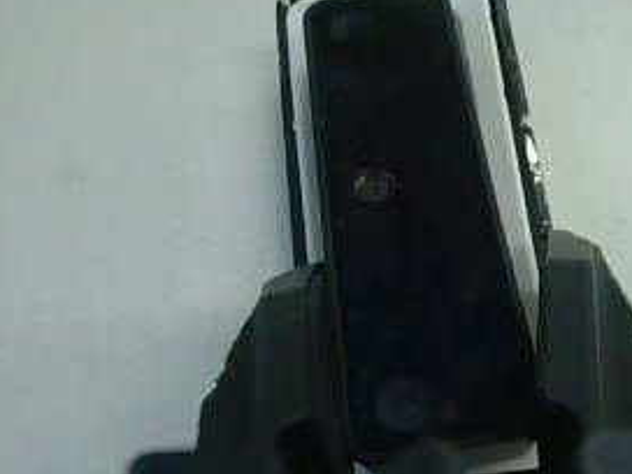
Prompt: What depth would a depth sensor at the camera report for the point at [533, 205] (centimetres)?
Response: 12.1 centimetres

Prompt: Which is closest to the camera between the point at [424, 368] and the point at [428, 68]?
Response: the point at [424, 368]

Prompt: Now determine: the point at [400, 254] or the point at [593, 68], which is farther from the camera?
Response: the point at [593, 68]

